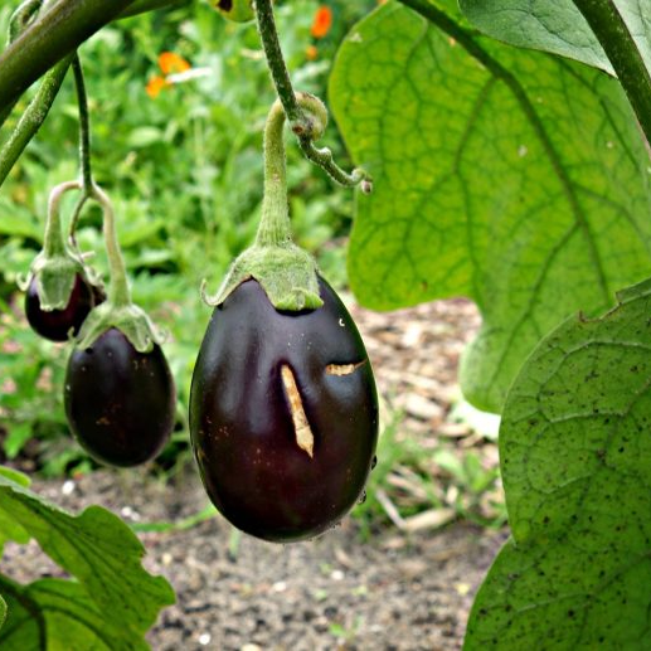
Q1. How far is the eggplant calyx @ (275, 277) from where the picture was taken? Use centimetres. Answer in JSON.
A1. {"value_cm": 69}

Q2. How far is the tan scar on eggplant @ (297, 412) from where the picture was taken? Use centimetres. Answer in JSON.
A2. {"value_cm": 66}

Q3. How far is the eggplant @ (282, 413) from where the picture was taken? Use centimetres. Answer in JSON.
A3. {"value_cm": 66}

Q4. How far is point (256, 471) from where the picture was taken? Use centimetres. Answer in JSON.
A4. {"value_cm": 67}

